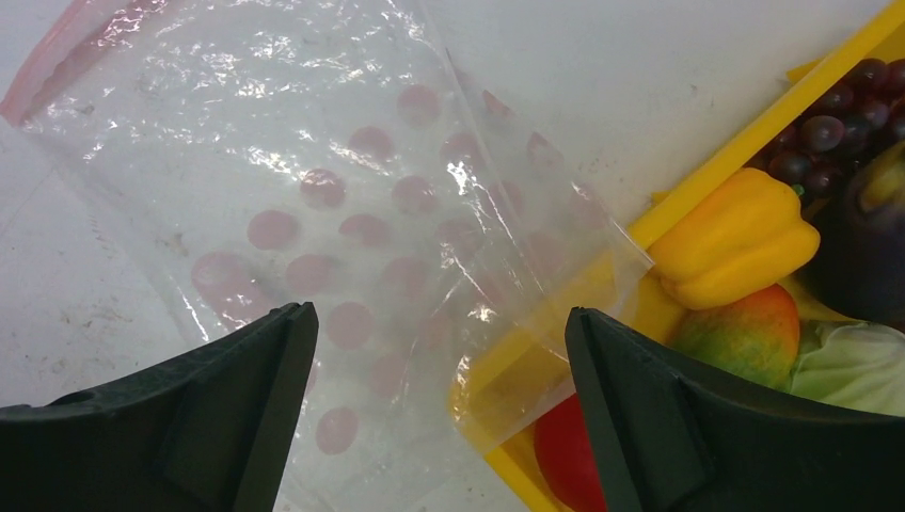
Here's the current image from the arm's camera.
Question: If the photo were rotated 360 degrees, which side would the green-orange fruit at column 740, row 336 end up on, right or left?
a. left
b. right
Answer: b

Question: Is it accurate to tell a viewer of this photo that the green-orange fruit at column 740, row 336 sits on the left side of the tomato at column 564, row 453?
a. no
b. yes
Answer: a

